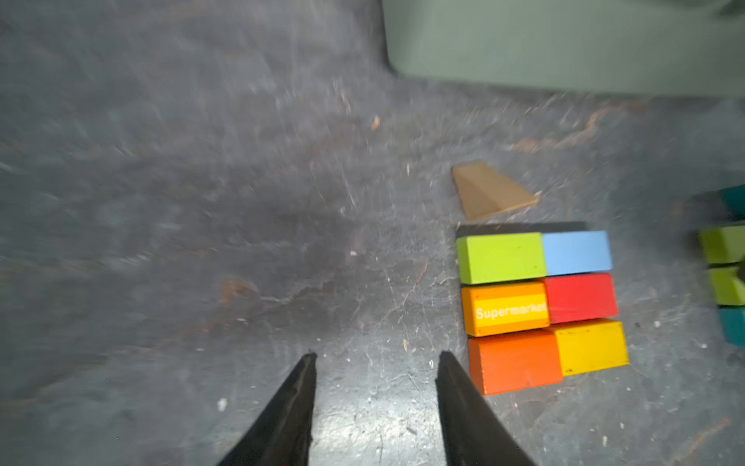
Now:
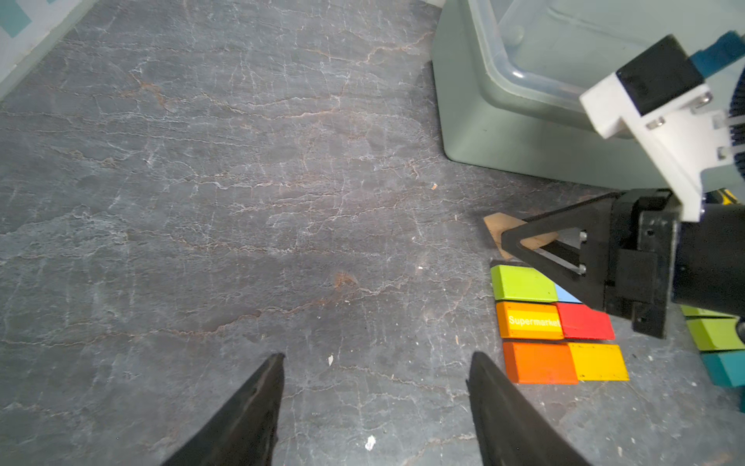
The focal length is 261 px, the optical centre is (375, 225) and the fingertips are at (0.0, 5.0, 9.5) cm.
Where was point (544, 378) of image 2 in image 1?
[519, 382]
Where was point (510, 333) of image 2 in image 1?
[477, 331]
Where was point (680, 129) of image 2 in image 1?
out of view
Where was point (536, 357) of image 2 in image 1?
[510, 357]
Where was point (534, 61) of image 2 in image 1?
out of view
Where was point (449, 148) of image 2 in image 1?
[396, 56]
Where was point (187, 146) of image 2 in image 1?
out of view
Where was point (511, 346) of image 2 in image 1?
[478, 348]
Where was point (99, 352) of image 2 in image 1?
out of view
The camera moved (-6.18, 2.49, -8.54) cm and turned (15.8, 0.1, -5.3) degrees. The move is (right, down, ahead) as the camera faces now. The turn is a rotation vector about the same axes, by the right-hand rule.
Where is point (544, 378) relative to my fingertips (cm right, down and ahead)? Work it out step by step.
In image 1: (519, 382)
Lens distortion: small
Corrected for the turn = (519, 382) rotated by (-15.8, -0.1, 5.3) degrees = (533, 521)
Disparity in y = 521 - 378 = 143 px
Pixels from centre = 521 - 225 = 296 px
Depth = (focal length · move down - pixels from centre · move ahead) / disparity = (261 · 2.49 - 296 · (-8.54)) / 143 = (649.89 - (-2527.84)) / 143 = 3177.73 / 143 = 22.2 cm
Right of the camera ≈ 14.5 cm
Down from the camera ≈ 12.2 cm
Offset = (right, down, depth) - fingertips = (14.5, 12.2, 22.2) - (0.0, 5.0, 9.5) = (14.5, 7.2, 12.7) cm
Between the fingers? no
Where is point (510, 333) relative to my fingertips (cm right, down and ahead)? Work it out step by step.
In image 1: (477, 331)
Lens distortion: small
Corrected for the turn = (477, 331) rotated by (-15.8, -0.1, 5.3) degrees = (479, 440)
Disparity in y = 440 - 333 = 107 px
Pixels from centre = 440 - 225 = 215 px
Depth = (focal length · move down - pixels from centre · move ahead) / disparity = (261 · 2.49 - 215 · (-8.54)) / 107 = (649.89 - (-1836.1)) / 107 = 2485.99 / 107 = 23.2 cm
Right of the camera ≈ 12.0 cm
Down from the camera ≈ 9.0 cm
Offset = (right, down, depth) - fingertips = (12.0, 9.0, 23.2) - (0.0, 5.0, 9.5) = (12.0, 4.0, 13.7) cm
Between the fingers? no
